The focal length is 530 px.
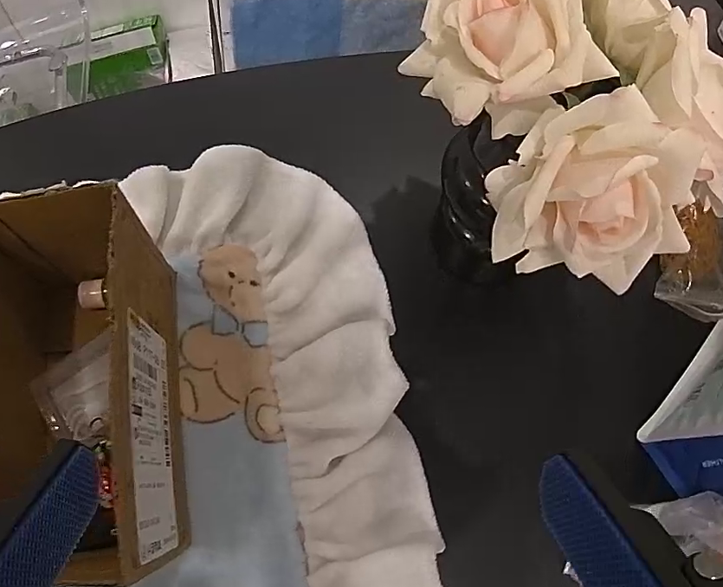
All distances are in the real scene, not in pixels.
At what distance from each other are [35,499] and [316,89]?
0.43 m

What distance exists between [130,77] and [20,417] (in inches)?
43.09

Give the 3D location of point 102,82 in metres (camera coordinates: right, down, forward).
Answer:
(-0.626, -0.523, 1.126)

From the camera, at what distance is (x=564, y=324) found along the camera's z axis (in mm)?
389

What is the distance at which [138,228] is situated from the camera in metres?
0.28

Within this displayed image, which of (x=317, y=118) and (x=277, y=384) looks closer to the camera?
(x=277, y=384)

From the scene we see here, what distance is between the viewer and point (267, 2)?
55.0 centimetres

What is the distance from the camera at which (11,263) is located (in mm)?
294

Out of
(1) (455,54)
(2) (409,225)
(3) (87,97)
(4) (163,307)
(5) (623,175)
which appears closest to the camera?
(5) (623,175)

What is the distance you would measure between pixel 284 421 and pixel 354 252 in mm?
131

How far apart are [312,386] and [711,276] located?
1.084 feet

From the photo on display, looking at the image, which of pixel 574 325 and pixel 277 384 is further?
pixel 574 325

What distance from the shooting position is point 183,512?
0.984 feet

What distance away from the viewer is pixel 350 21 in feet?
1.94

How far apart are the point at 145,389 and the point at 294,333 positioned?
0.12 metres

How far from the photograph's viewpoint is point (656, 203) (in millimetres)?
185

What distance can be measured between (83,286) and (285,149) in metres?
0.20

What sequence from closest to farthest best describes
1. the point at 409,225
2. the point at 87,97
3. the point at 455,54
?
the point at 455,54
the point at 409,225
the point at 87,97

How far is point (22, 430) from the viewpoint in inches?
11.21

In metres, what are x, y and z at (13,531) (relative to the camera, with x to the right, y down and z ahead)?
(-0.059, 0.041, 0.071)

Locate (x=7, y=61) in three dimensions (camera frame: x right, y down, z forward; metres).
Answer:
(-0.704, -0.474, 0.828)

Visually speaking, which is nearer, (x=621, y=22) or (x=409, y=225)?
(x=621, y=22)

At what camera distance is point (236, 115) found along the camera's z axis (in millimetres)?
434
